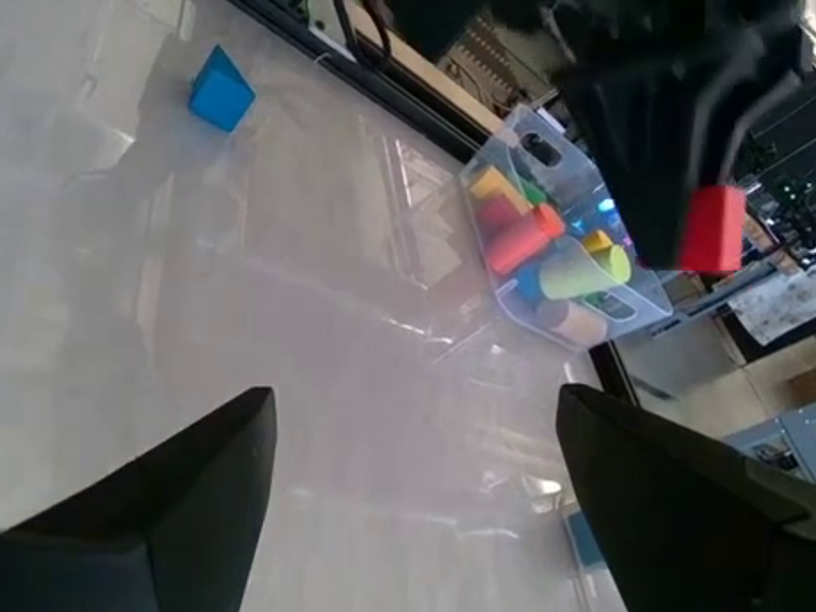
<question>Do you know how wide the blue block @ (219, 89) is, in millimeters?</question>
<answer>Approximately 32 millimeters.</answer>
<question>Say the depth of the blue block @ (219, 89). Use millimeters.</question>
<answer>Approximately 323 millimeters.</answer>
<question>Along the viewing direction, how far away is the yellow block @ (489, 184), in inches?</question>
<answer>Approximately 19.9 inches.</answer>
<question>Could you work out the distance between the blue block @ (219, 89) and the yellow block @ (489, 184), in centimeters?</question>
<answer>Approximately 26.6 centimeters.</answer>
